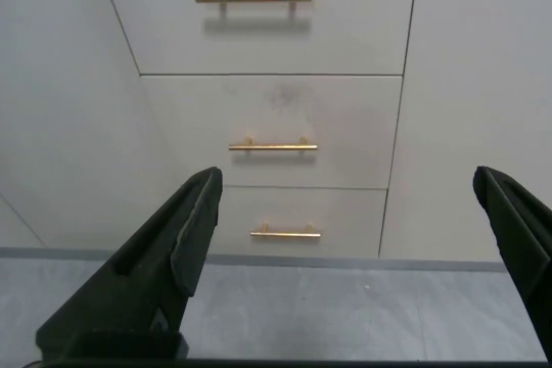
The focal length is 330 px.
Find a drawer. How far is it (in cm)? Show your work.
Location: (337, 36)
Edge pixels: (127, 37), (406, 37)
Size in pixels = 406 − 127 = 279 px
Actual size ≈ 40.6 cm
Depth = focal length × actual size / size in pixels = 330 × 40.6 / 279 = 48.0 cm
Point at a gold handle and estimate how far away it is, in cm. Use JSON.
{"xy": [264, 233], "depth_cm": 75.5}
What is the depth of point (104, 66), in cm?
51.8
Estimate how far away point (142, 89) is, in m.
0.54
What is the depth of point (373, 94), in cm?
53.3
